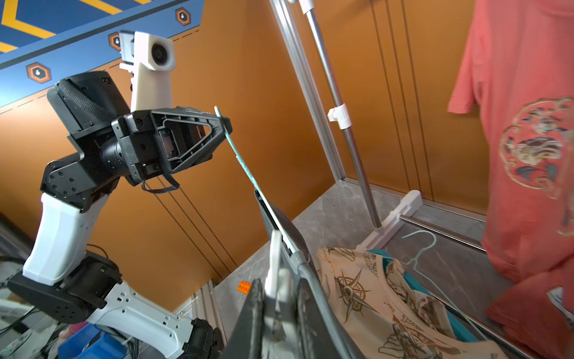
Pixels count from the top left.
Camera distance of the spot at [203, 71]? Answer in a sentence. The z-distance from the camera to the spot at [203, 71] is 665 mm.
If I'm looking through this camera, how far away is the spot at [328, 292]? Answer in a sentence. From where the picture was taken, the spot at [328, 292] is about 445 mm away.
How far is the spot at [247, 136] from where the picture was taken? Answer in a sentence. From the viewpoint of this photo, the spot at [247, 136] is 771 mm away.
